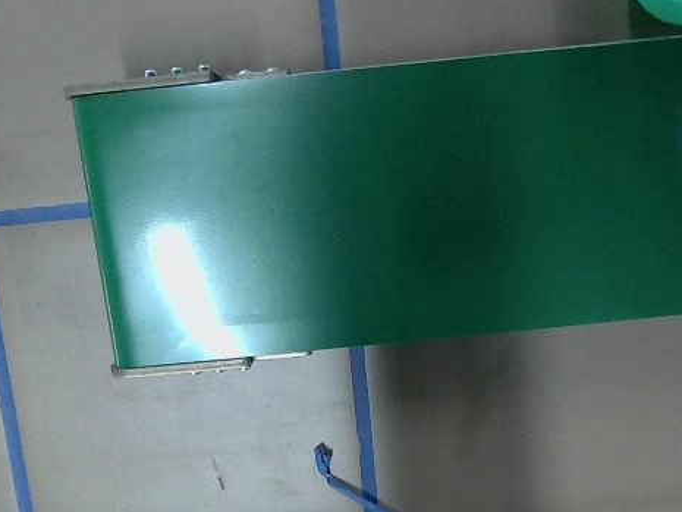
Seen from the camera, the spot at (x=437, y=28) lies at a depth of 16.7 inches.
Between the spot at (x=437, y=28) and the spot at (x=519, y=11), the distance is 2.0 inches.
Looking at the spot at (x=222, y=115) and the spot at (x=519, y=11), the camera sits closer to the spot at (x=222, y=115).
